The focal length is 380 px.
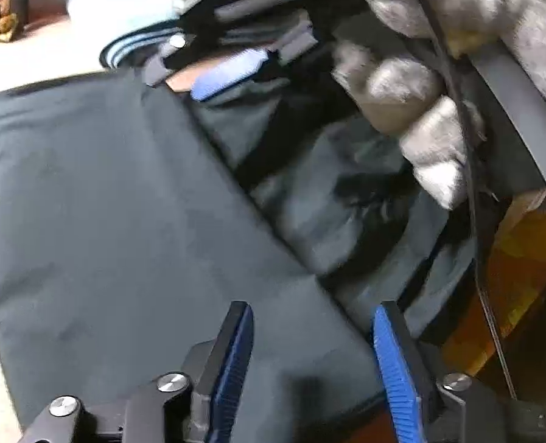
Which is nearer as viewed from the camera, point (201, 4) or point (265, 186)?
point (201, 4)

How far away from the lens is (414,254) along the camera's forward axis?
18.3 centimetres

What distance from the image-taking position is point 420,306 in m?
0.167

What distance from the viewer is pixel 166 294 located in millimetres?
157

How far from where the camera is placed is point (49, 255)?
15.9 cm

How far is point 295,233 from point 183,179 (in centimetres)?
6.4

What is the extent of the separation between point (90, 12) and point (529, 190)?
415 mm

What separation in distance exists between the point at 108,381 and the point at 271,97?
0.172 meters

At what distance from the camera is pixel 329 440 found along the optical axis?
0.121 m

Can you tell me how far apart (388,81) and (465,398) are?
11.5 cm

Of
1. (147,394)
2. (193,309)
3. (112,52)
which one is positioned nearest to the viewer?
(147,394)

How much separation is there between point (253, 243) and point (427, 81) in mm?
106

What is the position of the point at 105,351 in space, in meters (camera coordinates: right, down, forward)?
(-0.071, 0.054, 0.138)

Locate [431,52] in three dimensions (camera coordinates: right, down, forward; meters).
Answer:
(0.063, -0.069, 0.130)

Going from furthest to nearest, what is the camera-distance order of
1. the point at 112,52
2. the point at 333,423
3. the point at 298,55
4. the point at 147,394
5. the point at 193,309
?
the point at 112,52
the point at 298,55
the point at 193,309
the point at 333,423
the point at 147,394

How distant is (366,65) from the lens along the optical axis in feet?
0.446

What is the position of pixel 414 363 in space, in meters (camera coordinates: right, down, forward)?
(0.033, 0.035, 0.081)

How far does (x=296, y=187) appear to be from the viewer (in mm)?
197

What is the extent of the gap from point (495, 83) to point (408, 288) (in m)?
0.104

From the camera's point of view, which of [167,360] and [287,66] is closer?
[167,360]

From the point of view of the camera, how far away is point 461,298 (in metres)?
0.171

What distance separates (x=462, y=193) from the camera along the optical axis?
0.135 m

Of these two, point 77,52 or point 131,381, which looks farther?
point 77,52
